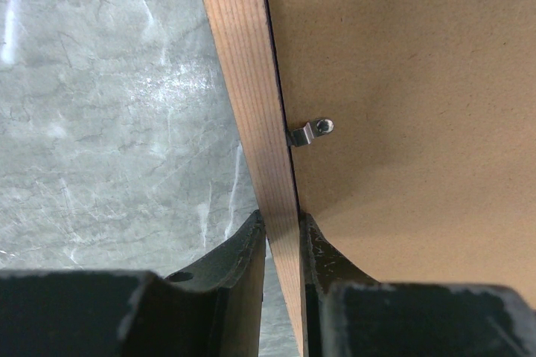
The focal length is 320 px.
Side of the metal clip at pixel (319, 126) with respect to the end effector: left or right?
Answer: right
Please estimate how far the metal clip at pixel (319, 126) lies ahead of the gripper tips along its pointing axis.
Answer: approx. 12 mm
